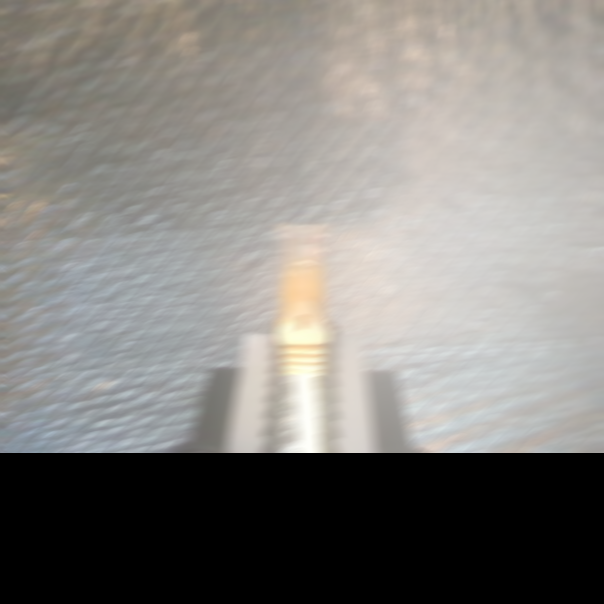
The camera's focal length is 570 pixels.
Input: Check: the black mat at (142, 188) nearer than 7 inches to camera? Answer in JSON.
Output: {"answer": false}
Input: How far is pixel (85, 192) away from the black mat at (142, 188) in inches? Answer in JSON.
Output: {"answer_in": 1.2}
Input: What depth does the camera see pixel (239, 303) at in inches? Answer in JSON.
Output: {"answer_in": 12.3}
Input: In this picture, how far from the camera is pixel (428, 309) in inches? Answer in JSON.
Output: {"answer_in": 12.3}
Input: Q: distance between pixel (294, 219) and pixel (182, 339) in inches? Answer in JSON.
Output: {"answer_in": 3.6}
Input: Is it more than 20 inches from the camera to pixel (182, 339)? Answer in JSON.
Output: {"answer": false}
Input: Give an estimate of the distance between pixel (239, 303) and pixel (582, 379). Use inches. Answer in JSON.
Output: {"answer_in": 7.6}
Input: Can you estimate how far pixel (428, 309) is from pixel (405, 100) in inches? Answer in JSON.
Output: {"answer_in": 4.4}
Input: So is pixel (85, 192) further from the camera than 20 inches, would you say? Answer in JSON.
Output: {"answer": false}
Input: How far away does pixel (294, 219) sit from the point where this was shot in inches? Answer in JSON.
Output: {"answer_in": 11.9}
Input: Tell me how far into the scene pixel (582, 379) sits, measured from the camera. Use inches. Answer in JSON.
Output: {"answer_in": 12.6}
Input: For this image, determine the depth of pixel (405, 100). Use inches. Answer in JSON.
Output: {"answer_in": 11.3}
